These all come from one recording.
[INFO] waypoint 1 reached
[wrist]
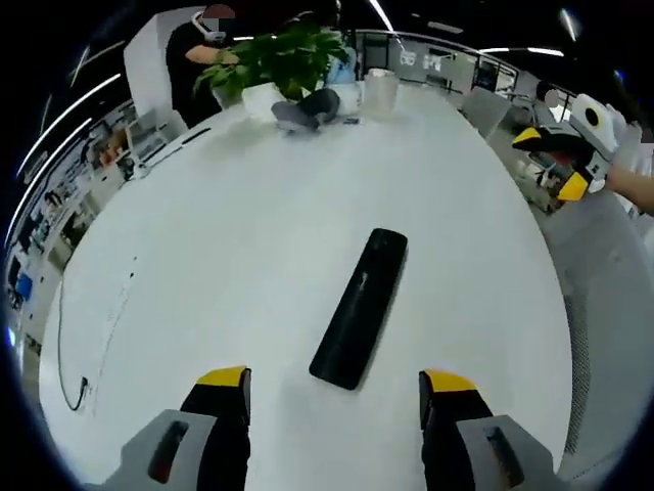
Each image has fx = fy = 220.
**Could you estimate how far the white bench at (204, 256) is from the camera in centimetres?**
Looking through the camera, the white bench at (204, 256) is about 22.3 centimetres away.

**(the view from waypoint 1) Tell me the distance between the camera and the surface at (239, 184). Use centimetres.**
The surface at (239, 184) appears at a camera distance of 30.4 centimetres.

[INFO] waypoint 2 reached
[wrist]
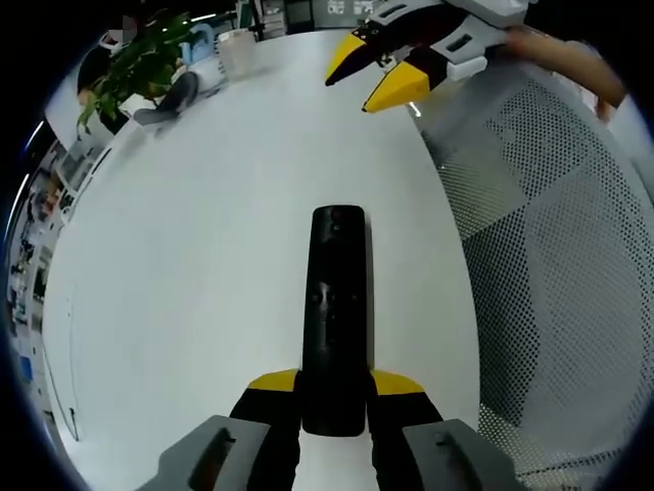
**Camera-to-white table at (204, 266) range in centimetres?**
From the look of it, the white table at (204, 266) is 15.8 centimetres from the camera.

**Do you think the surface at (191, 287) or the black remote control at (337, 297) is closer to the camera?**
When the surface at (191, 287) and the black remote control at (337, 297) are compared by distance to the camera, the closer is the black remote control at (337, 297).

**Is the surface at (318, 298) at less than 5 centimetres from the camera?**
no

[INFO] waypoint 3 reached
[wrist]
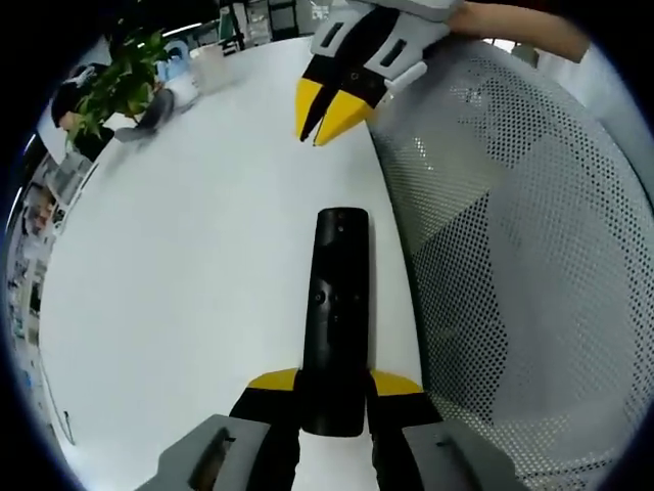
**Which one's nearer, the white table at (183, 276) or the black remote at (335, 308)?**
In the comparison between the white table at (183, 276) and the black remote at (335, 308), the closer to the camera is the black remote.

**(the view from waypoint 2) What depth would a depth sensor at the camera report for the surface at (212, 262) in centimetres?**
The photo places the surface at (212, 262) at a depth of 15.9 centimetres.

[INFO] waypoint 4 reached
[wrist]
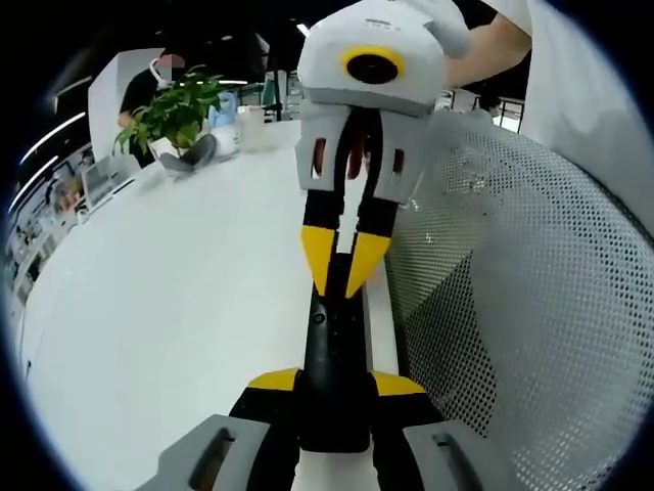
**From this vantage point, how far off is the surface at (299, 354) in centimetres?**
The z-distance from the camera to the surface at (299, 354) is 13.7 centimetres.

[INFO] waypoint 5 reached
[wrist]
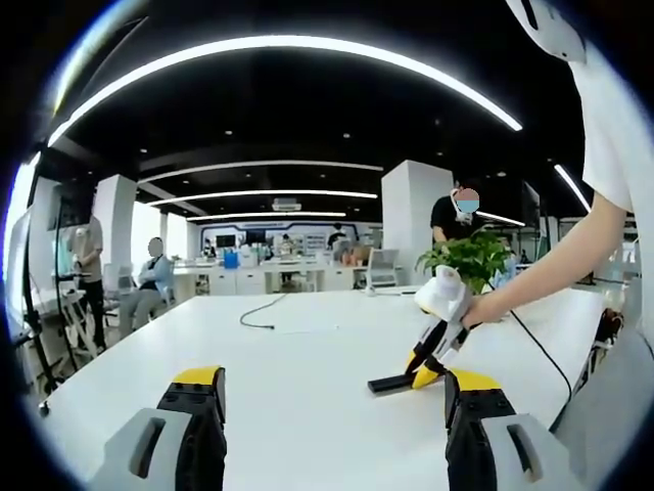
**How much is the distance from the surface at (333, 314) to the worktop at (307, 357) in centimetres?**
The real-world distance between the surface at (333, 314) and the worktop at (307, 357) is approximately 33.8 centimetres.

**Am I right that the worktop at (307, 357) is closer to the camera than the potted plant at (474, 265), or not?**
yes

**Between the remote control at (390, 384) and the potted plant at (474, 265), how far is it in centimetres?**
Straight-line distance, the potted plant at (474, 265) to the remote control at (390, 384): 56.9 centimetres.

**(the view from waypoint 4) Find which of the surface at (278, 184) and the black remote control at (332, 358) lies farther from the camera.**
Of the two, the surface at (278, 184) and the black remote control at (332, 358), the farther is the surface at (278, 184).

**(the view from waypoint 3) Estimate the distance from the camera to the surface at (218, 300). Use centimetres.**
The distance from the camera to the surface at (218, 300) is 14.7 centimetres.

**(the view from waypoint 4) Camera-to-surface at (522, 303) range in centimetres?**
The camera depth at the surface at (522, 303) is 12.2 centimetres.

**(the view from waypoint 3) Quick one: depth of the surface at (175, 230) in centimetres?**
The distance between the lens and the surface at (175, 230) is 17.4 centimetres.

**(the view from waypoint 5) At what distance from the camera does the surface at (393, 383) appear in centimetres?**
From where the picture was taken, the surface at (393, 383) is about 32.4 centimetres away.

